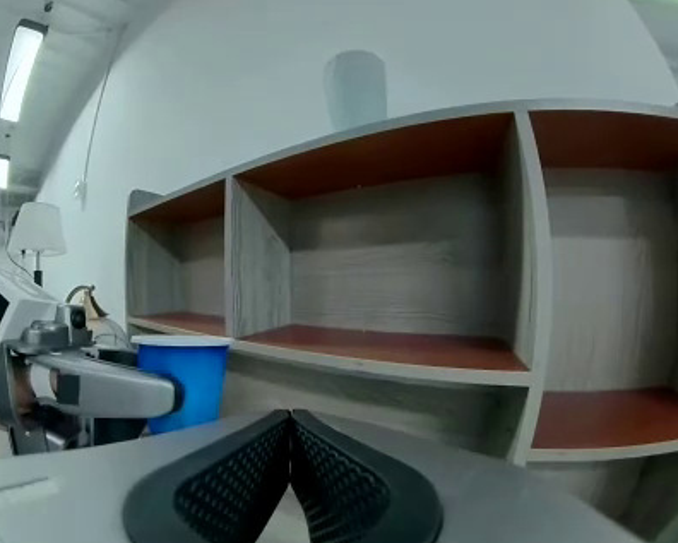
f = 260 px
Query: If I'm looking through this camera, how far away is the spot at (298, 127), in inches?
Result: 16.3
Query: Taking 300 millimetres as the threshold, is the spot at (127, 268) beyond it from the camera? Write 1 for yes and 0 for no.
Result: 1
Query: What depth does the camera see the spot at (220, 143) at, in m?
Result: 0.493
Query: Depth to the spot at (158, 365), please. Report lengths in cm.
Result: 12.9
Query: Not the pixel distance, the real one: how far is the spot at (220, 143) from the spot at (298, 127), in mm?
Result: 204
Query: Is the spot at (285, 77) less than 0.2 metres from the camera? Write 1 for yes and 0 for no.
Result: 0
